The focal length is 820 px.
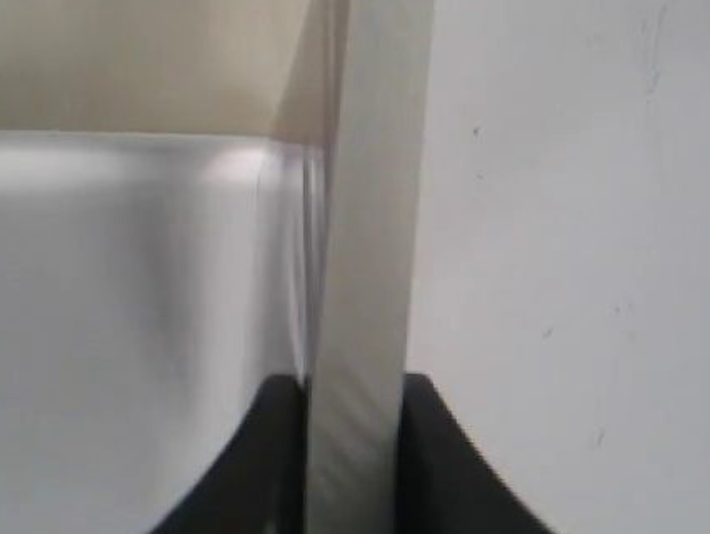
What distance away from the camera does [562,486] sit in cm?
38.1

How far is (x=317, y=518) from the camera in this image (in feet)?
0.307

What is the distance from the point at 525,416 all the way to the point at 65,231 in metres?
0.223

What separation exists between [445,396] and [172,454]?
0.155 metres

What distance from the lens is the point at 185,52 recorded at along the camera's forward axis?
34.0 centimetres

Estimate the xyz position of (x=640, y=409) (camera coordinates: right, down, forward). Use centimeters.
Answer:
(12.0, 6.0, 35.3)

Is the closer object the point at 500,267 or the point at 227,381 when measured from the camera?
the point at 227,381

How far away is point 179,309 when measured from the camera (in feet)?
1.041

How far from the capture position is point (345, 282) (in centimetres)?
9.7

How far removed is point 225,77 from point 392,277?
27.9 cm

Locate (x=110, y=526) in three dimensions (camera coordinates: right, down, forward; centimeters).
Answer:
(-8.3, 8.7, 28.6)

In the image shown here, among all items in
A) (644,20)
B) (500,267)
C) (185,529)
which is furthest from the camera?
(500,267)

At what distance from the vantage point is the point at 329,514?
94 millimetres

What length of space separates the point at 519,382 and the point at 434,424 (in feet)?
0.972

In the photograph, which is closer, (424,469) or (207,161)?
(424,469)

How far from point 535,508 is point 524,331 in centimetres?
8.2

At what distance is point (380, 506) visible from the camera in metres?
0.097

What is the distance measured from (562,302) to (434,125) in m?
0.106

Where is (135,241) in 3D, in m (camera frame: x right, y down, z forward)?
(-0.081, -0.010, 0.304)

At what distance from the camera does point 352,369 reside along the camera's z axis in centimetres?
9.7

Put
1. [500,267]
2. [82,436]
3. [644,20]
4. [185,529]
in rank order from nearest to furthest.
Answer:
1. [185,529]
2. [82,436]
3. [644,20]
4. [500,267]

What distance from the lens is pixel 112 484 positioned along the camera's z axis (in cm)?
28.8

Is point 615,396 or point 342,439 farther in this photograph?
point 615,396
